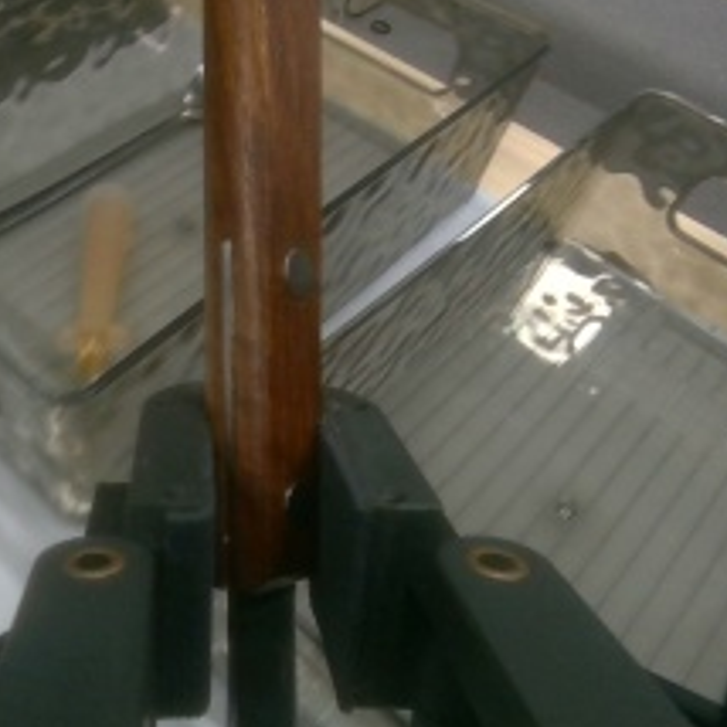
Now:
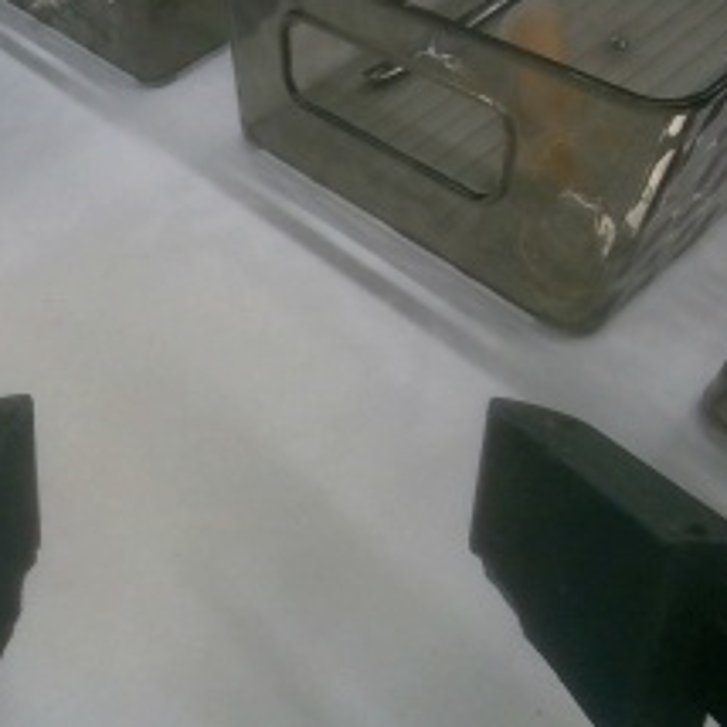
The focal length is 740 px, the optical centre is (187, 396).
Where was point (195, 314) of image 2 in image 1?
out of view
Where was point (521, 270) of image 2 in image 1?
[27, 472]
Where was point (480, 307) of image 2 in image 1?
[9, 492]
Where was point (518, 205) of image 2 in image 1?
[6, 429]
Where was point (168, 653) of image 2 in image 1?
out of view
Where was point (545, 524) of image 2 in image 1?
on the gripper
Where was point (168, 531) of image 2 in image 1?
out of view
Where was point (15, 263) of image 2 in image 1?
out of view
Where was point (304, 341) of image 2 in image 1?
out of view
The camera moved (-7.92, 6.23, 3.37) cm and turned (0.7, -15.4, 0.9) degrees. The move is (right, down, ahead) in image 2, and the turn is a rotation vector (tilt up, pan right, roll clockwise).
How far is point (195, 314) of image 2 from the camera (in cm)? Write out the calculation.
In image 1: out of view, so can't triangulate
Depth by eye ~ 23.6 cm
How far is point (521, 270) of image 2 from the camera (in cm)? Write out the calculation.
In image 1: (27, 472)
Lens distortion: small
With the camera's turn undone = (27, 472) rotated by (-0.7, 15.4, -0.9) degrees = (230, 480)
Disparity in x = 230 - 521 = -291 px
Pixels from centre = 230 - 187 = 43 px
Depth = (focal length * move right - pixels from centre * move ahead) / disparity = (740 * (-7.92) - 43 * 3.37) / (-291) = (-5860.8 - 144.91) / (-291) = -6005.71 / (-291) = 20.6 cm
